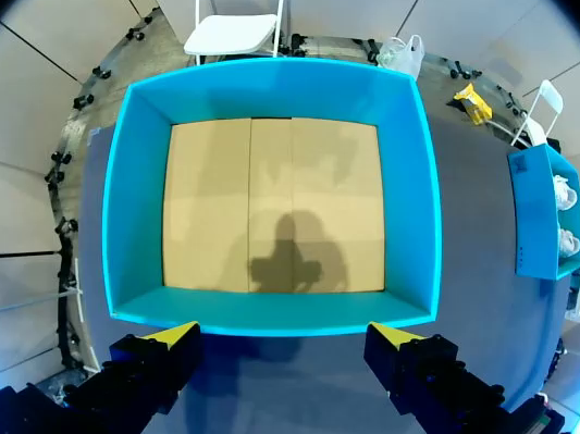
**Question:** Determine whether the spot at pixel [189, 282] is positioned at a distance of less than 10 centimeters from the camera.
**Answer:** No.

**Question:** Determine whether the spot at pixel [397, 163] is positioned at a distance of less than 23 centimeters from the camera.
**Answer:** No.

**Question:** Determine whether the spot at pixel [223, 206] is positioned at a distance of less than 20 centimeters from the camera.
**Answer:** No.

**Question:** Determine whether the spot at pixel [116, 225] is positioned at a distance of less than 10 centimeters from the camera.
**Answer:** No.

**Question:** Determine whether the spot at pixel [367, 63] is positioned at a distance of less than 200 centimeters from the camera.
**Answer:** Yes.

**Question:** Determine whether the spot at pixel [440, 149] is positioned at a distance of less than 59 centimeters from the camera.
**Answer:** Yes.

